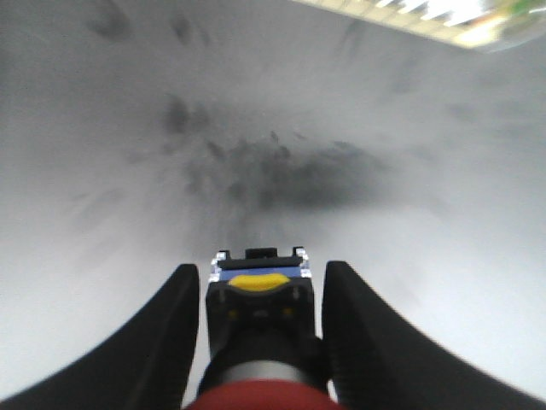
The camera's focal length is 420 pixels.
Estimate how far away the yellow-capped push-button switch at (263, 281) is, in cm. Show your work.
True size ≈ 1.7 cm
Edges: (229, 284), (289, 280)
Size in the image = √((289 - 229)² + (284 - 280)²) = 60 px
Depth = focal length × true size / size in the image = 420 × 1.7 / 60 = 11.9 cm
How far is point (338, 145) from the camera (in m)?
0.196
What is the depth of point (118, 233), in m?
0.202
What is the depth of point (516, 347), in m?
0.193
